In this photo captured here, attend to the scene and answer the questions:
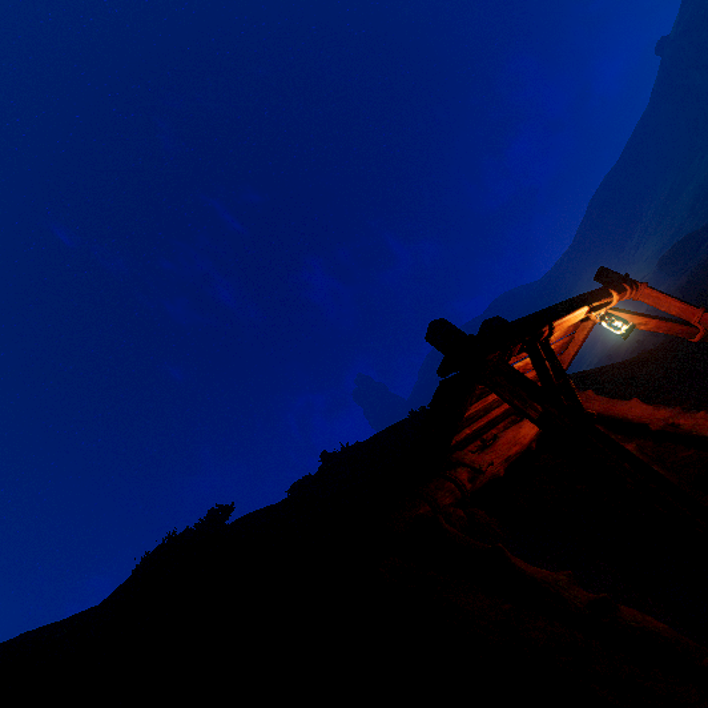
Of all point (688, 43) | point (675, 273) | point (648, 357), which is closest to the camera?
point (648, 357)

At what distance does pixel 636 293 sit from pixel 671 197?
82.9 m

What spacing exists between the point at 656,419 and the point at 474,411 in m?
3.76

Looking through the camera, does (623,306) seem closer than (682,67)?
Yes

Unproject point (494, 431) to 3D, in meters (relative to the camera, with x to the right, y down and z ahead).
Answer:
(2.36, 1.29, 6.86)

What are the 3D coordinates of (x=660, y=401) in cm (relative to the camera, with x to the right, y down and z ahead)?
(621, 96, 830)

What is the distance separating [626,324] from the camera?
5.24 meters

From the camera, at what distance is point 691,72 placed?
2588 inches

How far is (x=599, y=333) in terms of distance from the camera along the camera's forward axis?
2448 inches

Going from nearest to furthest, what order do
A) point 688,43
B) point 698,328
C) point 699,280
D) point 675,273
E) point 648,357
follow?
point 698,328 < point 648,357 < point 699,280 < point 675,273 < point 688,43

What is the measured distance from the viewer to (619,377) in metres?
10.1

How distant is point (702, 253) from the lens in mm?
38364

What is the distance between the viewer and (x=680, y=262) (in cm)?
4334

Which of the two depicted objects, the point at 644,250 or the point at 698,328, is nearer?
the point at 698,328

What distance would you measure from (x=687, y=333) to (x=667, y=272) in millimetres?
50244

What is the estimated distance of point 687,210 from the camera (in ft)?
190

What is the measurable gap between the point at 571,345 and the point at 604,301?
64.7 inches

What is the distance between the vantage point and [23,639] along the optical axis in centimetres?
687

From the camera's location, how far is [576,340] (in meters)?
7.15

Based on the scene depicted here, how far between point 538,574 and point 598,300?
3.64 m

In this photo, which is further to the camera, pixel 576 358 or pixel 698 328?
pixel 576 358

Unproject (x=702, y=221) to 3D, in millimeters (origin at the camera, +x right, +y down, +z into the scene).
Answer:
(43045, -16083, 51070)

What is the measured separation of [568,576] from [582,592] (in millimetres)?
180
